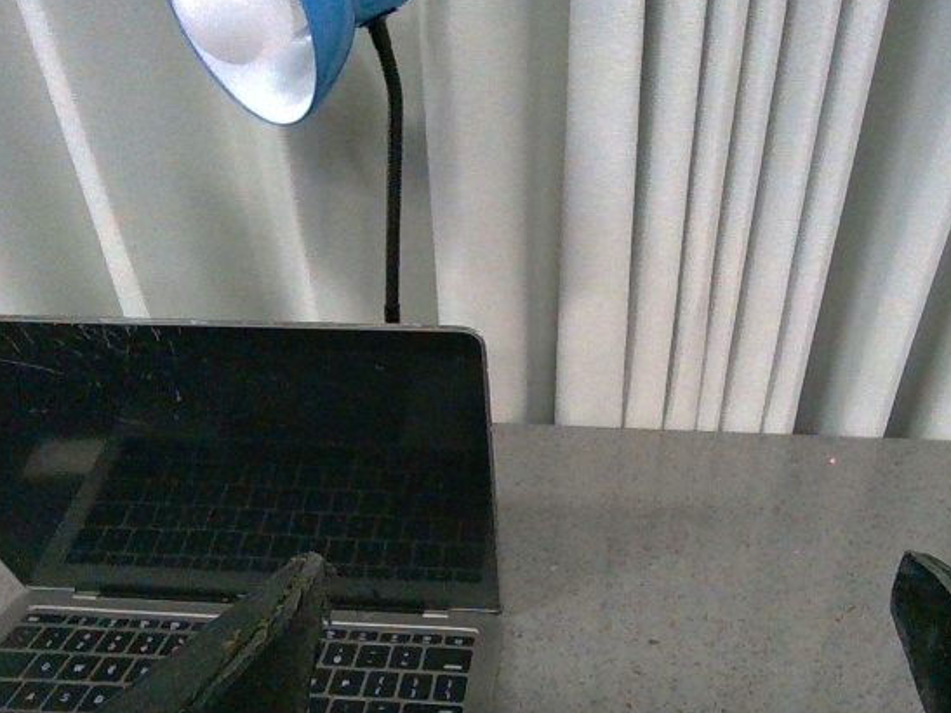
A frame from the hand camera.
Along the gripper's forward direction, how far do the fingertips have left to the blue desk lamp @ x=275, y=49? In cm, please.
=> Approx. 33.2 cm
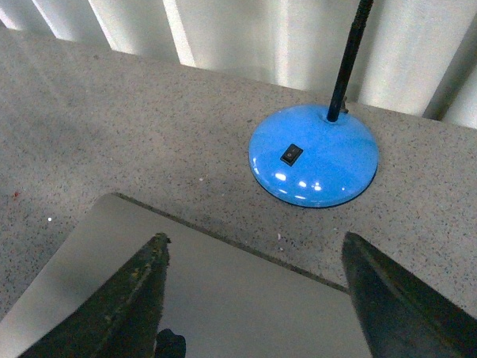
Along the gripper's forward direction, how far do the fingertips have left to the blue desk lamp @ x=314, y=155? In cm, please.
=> Approx. 21.1 cm
